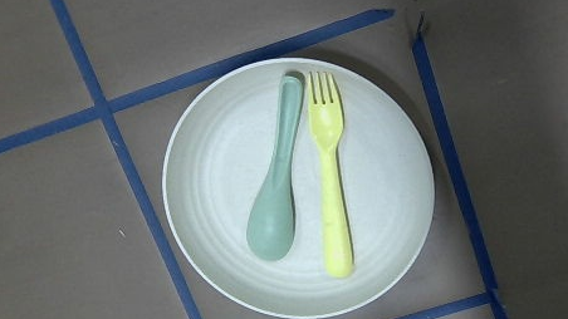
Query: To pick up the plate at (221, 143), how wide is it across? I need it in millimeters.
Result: 206
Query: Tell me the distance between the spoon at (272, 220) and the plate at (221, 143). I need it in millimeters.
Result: 71
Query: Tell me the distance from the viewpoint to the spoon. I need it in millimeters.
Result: 456
